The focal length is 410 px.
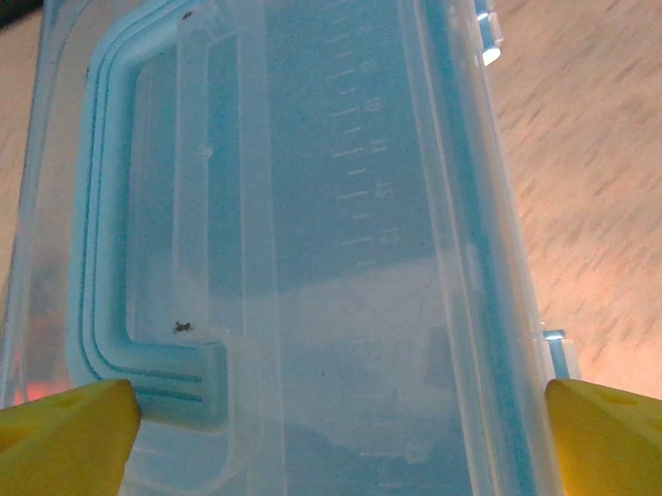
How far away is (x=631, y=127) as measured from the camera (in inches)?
7.32

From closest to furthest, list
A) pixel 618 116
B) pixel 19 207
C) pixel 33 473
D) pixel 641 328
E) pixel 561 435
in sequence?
1. pixel 33 473
2. pixel 561 435
3. pixel 641 328
4. pixel 618 116
5. pixel 19 207

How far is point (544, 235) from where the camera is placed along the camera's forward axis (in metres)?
0.188

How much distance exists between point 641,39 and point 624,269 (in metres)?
0.113

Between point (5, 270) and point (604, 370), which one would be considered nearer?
point (604, 370)

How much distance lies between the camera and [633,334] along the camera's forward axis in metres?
0.168

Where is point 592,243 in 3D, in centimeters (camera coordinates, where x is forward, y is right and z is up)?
(18.1, 11.7, 0.4)

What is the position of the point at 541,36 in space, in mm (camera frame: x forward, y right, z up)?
(210, 109, 113)

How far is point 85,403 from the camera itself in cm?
7.8

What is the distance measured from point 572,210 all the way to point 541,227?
1.6cm

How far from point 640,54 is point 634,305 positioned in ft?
0.396

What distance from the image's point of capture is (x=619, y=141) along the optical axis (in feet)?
0.612

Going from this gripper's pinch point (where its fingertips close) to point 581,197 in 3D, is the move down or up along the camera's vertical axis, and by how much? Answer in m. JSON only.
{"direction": "up", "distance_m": 0.060}

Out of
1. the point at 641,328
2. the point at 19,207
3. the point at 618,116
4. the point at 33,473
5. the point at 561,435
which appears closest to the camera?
the point at 33,473

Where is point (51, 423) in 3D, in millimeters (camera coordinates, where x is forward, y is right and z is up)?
(70, -49, -30)

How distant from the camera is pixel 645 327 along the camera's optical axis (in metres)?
0.168

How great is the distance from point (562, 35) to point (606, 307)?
0.139 meters

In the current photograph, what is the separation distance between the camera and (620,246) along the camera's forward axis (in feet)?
0.581

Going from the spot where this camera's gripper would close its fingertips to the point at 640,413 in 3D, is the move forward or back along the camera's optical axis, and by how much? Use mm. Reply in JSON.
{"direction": "back", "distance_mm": 21}

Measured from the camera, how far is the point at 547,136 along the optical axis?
7.79 inches

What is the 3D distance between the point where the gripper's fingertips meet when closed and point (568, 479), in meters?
0.051

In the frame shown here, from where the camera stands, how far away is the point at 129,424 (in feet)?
0.301

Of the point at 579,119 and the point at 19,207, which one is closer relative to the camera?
the point at 579,119

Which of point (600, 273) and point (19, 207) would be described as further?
point (19, 207)

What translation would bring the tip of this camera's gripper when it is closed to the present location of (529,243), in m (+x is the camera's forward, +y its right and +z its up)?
(0.097, 0.091, 0.039)

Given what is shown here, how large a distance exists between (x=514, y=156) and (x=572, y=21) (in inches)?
3.09

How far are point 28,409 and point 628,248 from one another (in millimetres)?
215
